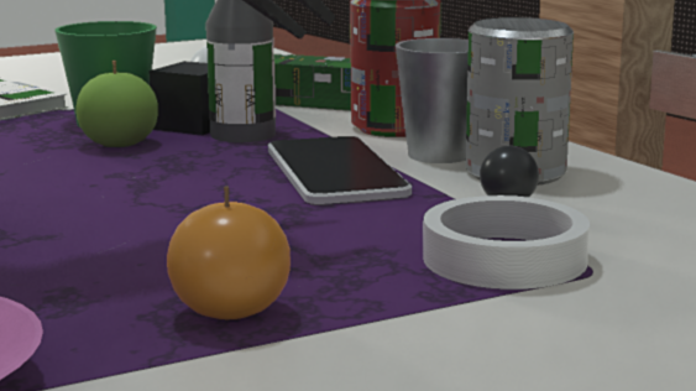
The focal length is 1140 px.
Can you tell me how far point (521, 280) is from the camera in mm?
614

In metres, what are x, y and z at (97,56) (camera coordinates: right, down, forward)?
(-0.205, -0.114, 0.942)

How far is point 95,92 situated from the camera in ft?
2.907

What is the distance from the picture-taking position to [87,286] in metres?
0.626

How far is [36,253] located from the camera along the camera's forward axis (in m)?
0.678

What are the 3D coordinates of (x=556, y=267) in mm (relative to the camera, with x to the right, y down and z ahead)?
(114, 39, 619)

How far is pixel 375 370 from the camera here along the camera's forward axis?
20.61 inches

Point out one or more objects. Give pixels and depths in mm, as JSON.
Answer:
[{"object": "ball", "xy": [509, 172], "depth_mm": 741}, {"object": "jar", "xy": [375, 38], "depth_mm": 920}, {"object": "block", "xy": [182, 98], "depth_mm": 950}]

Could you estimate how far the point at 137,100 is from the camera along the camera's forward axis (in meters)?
0.889

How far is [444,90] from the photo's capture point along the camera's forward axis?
0.843 m

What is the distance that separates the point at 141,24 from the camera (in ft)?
3.292
